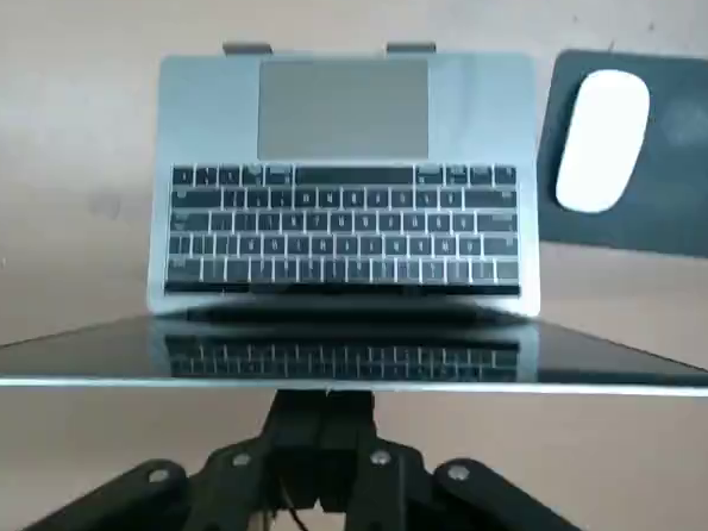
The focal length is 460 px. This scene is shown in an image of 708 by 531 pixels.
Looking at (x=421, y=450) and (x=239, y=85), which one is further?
(x=421, y=450)

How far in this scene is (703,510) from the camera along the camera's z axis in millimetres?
481

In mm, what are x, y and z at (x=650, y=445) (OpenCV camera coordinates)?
(303, 184, 466)

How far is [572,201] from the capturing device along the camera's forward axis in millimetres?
393

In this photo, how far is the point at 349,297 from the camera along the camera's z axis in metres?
0.353

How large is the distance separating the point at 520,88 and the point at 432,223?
0.128 metres

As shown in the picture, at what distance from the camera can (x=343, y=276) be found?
0.355 metres

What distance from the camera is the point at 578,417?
1.522 feet

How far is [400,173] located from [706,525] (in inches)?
19.66

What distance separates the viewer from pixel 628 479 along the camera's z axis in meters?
0.478

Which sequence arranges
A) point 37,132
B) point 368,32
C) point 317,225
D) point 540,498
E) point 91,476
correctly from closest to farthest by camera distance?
point 317,225 → point 368,32 → point 37,132 → point 540,498 → point 91,476

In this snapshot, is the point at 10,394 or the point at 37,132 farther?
the point at 10,394

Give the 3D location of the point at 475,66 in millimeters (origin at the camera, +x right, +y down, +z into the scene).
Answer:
(96, -158, 361)

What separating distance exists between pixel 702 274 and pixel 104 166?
0.566 meters

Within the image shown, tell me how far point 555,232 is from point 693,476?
304 millimetres

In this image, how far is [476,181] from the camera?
1.163ft

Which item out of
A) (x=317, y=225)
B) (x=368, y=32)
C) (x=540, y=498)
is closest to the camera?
(x=317, y=225)

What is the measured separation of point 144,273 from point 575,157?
41.2cm

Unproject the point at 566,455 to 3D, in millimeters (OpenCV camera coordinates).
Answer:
(222, 198, 477)

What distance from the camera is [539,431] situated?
0.472 m

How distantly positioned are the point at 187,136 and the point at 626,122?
0.353 meters

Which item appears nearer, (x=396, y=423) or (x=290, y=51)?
(x=290, y=51)

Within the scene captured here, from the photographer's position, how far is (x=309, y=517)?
525 millimetres
